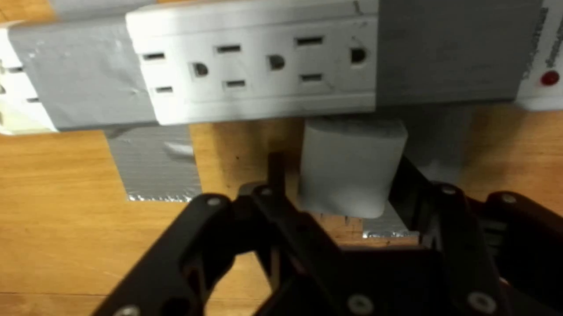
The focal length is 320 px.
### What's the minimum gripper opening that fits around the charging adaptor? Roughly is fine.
4 centimetres

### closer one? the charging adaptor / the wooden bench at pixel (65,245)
The charging adaptor

